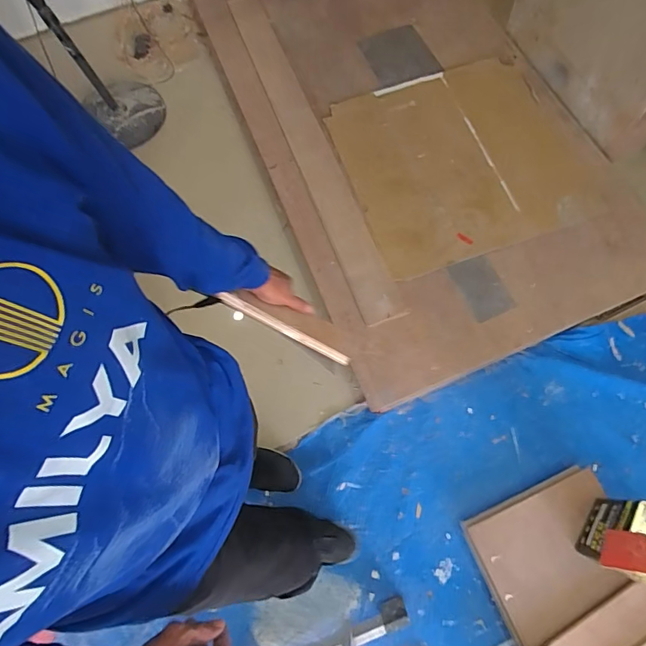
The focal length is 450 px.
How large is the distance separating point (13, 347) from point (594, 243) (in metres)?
1.68

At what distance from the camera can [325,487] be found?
1.41 meters

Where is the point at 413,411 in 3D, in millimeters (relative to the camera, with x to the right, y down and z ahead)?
(303, 289, 1457)

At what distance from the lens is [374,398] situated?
142.0 centimetres

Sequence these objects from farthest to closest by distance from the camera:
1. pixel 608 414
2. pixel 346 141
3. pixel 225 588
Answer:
pixel 346 141 → pixel 608 414 → pixel 225 588

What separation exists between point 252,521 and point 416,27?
2133 mm

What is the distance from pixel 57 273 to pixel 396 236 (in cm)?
142.2

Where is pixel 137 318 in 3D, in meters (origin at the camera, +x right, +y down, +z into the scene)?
(-0.132, -0.004, 0.333)

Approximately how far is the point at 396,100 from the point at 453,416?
1.25 metres

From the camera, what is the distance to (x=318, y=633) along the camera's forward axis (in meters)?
1.28

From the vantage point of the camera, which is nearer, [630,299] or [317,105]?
[630,299]

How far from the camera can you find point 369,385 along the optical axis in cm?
143.4

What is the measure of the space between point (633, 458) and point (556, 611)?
512mm

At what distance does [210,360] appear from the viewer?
0.59 m

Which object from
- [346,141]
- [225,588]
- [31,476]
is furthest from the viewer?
[346,141]

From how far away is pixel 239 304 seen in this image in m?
0.70

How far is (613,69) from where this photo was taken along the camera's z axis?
153.2 centimetres

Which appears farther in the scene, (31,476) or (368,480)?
(368,480)

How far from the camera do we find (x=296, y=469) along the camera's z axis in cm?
142.0

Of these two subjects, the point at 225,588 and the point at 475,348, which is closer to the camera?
the point at 225,588

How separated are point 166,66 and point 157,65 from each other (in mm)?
44

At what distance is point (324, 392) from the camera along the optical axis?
1513 mm

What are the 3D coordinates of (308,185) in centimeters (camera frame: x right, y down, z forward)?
(-5.1, -53.7, 172.1)
